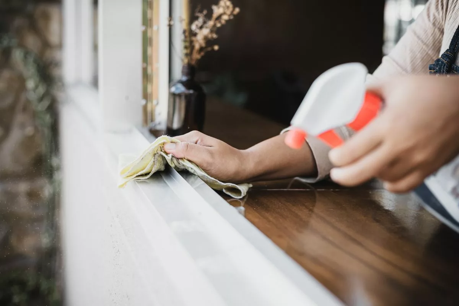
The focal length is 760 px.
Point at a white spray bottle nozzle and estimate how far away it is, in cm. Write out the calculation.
Pixel: (329, 102)
Opposite edges: (288, 144), (364, 65)
Size in pixels = √((364 − 288)² + (144 − 65)²) = 110 px
True size ≈ 10.6 cm
Distance = focal length × true size ÷ size in pixels = 760 × 10.6 ÷ 110 = 73.2 cm
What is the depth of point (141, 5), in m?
1.57
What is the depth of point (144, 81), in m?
1.60
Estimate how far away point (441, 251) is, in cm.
90.1
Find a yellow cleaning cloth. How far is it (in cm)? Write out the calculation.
Pixel: (179, 164)
Opposite edges: (119, 157), (251, 186)
Size in pixels = √((251 − 119)² + (186 − 157)²) = 135 px
True size ≈ 19.8 cm
Distance = focal length × true size ÷ size in pixels = 760 × 19.8 ÷ 135 = 111.5 cm
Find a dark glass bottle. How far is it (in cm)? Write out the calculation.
Pixel: (186, 104)
Opposite edges: (181, 134), (190, 65)
Size in pixels = √((190 − 181)² + (134 − 65)²) = 70 px
True size ≈ 13.3 cm
Distance = focal length × true size ÷ size in pixels = 760 × 13.3 ÷ 70 = 144.4 cm
